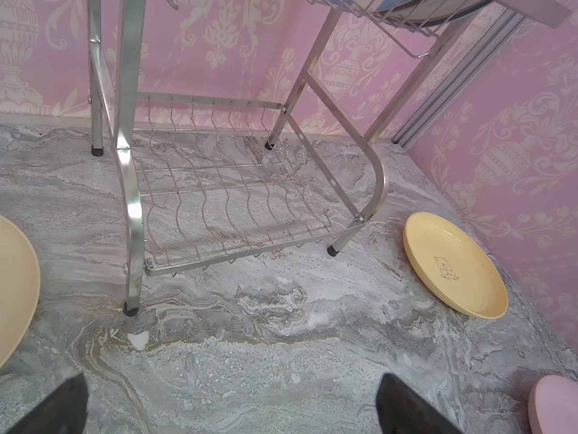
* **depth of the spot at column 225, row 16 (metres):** 0.431
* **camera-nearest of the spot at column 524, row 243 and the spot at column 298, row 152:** spot at column 298, row 152
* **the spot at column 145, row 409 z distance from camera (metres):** 0.250
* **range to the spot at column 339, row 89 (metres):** 0.665
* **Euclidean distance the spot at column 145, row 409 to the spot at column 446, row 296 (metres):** 0.465
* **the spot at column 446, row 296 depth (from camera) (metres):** 0.527
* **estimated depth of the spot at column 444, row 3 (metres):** 0.270
